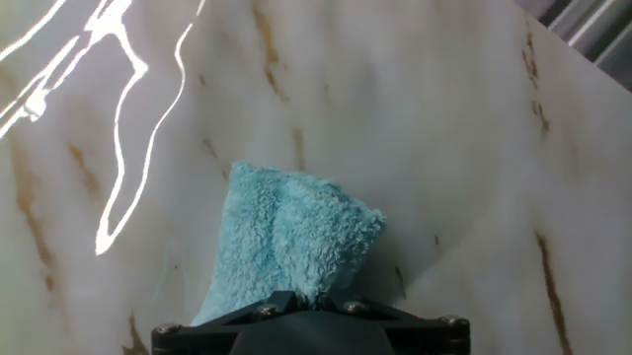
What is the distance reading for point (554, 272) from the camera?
11.75 inches

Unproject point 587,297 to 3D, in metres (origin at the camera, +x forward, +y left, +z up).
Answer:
(0.298, -0.178, -0.082)

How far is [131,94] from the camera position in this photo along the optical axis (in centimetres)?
30.8

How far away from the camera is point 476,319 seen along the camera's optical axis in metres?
0.30

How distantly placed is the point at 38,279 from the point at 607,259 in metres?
0.38

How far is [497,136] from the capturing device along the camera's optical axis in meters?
0.30

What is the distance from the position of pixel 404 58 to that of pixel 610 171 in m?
0.16

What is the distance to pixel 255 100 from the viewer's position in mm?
307

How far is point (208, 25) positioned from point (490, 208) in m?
0.23

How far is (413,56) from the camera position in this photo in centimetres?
30.7

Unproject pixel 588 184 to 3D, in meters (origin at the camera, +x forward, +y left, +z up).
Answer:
(0.302, -0.181, -0.008)

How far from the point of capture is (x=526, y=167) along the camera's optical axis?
0.992 ft

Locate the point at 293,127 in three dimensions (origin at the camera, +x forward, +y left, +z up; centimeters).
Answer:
(30.5, 1.7, 3.1)

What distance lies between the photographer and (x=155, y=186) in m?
0.30

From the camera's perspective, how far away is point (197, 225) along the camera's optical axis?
0.30 m

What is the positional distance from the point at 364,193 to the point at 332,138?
0.04 m

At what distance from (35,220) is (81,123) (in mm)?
73

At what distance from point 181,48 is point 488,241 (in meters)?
0.25
